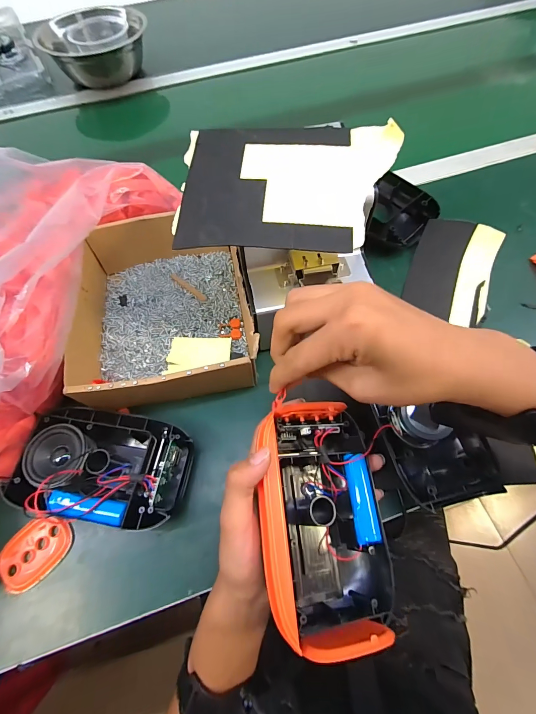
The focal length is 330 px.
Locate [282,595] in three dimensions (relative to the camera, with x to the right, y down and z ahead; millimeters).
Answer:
(9, 154, 209)

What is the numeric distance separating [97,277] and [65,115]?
819 millimetres

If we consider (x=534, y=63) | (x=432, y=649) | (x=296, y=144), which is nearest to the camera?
(x=296, y=144)

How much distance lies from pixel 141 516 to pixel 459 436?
302 millimetres

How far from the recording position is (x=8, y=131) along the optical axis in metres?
0.800

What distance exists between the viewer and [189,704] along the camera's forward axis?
251mm

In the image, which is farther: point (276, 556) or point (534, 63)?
point (534, 63)

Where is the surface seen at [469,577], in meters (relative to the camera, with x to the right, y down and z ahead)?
(0.636, 0.696, 1.025)

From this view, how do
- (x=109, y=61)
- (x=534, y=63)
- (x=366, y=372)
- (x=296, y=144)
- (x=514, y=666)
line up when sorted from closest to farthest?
(x=366, y=372) < (x=296, y=144) < (x=109, y=61) < (x=514, y=666) < (x=534, y=63)

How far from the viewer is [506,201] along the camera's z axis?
1.623 feet

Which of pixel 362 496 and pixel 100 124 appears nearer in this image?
pixel 362 496

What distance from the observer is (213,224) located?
27.3 centimetres

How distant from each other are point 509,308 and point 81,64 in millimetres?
868

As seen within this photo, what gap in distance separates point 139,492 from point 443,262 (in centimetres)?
45.3

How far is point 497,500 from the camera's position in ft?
3.140

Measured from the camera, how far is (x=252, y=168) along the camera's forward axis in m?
0.296

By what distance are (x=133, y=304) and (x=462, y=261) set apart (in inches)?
16.94

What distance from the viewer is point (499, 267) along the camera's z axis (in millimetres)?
421

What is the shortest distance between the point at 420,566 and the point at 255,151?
1.826 ft

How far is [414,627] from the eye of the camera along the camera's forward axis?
40.8cm

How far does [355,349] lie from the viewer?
0.185m

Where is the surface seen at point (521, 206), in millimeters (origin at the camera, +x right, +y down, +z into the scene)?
(380, -226, 487)

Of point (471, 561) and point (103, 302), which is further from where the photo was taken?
point (471, 561)
